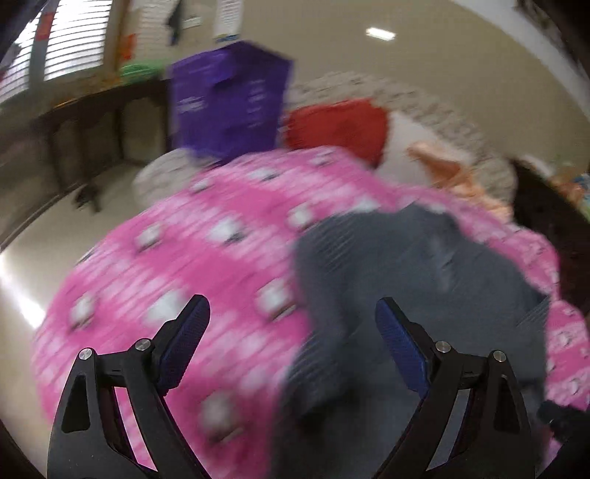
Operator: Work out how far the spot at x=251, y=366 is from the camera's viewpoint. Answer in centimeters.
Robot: 18.1 cm
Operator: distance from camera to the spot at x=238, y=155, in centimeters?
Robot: 56.7 cm
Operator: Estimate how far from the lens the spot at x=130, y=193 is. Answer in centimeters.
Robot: 136.0 cm
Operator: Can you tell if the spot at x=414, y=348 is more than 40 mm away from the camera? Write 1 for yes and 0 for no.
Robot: 1
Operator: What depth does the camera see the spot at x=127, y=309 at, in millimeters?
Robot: 184 mm
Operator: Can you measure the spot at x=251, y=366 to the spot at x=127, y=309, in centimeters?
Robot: 14.2 cm
